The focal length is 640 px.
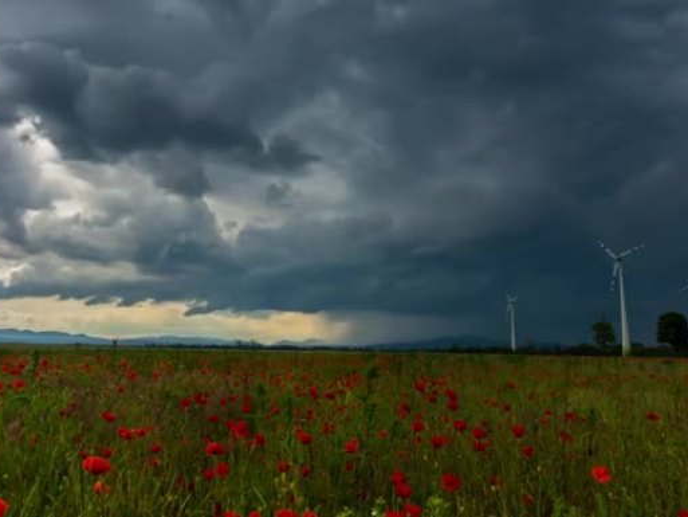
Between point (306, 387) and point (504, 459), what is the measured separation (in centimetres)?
521

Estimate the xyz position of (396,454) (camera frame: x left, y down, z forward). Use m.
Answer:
(-0.52, 1.97, 6.46)

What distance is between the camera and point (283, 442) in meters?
5.85

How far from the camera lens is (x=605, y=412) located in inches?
372

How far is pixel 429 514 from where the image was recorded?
4.43 metres

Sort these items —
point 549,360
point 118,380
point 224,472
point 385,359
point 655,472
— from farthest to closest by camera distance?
point 549,360 → point 385,359 → point 118,380 → point 655,472 → point 224,472

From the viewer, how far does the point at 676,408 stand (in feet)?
32.1

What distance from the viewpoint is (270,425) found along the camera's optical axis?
7.92m

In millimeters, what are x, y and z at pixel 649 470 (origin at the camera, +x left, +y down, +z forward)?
(-2796, 1945, 6008)

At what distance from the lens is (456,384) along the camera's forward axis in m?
13.2

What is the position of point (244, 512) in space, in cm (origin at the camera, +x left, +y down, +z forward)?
(74, 189, 472)

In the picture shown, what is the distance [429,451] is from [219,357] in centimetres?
1594

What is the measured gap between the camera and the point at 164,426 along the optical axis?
738 cm

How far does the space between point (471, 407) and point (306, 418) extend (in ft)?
8.75

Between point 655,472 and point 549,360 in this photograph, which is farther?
point 549,360

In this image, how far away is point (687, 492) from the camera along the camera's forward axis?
18.0 ft

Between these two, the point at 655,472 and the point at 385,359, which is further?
the point at 385,359

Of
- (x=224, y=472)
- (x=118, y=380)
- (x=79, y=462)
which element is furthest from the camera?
(x=118, y=380)

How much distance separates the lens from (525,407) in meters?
9.56

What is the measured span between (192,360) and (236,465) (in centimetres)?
1371

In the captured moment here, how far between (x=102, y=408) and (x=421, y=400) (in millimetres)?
4938

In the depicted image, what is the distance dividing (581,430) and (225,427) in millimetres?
4410

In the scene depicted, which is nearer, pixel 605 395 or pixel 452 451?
pixel 452 451
